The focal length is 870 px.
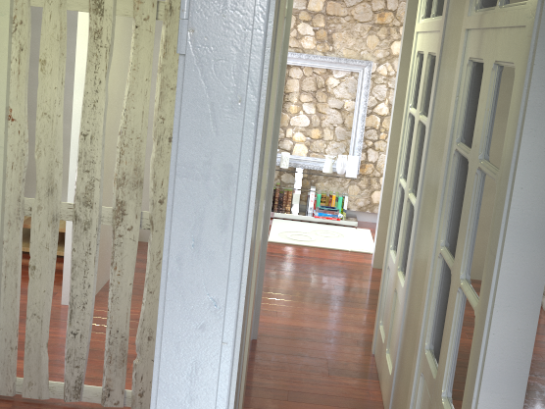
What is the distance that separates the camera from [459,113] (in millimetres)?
3527

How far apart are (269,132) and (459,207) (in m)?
0.99

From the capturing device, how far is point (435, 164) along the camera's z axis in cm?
398

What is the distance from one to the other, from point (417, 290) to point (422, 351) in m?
0.43

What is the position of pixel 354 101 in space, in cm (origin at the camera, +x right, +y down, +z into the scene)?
(91, -114, 963)

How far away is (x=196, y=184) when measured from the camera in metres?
1.31

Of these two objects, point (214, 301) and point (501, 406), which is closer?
point (214, 301)

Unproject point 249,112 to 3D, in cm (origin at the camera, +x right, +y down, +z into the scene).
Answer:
(-3, -14, 129)

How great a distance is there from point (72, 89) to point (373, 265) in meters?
3.12

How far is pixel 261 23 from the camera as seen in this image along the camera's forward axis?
1.27 metres

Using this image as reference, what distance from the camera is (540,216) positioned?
2495 millimetres

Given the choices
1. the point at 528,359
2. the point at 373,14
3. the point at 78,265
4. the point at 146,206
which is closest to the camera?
the point at 528,359

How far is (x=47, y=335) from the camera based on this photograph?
443cm

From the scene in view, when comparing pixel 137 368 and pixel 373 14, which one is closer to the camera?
pixel 137 368

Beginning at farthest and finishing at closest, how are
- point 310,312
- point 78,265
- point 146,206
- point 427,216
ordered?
point 146,206 → point 310,312 → point 78,265 → point 427,216

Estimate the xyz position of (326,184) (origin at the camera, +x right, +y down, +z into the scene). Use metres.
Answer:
(0.62, -0.22, 9.82)

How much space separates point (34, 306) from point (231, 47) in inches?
134

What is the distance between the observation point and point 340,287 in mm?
7140

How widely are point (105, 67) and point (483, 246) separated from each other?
4666 mm

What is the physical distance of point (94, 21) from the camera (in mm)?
4109

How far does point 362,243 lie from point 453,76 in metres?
5.05

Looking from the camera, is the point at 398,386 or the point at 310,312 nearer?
the point at 398,386

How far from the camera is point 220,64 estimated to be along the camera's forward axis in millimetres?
1270
